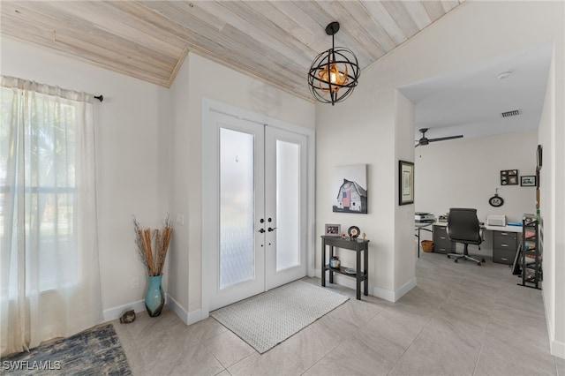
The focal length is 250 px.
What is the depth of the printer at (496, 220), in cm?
510.5
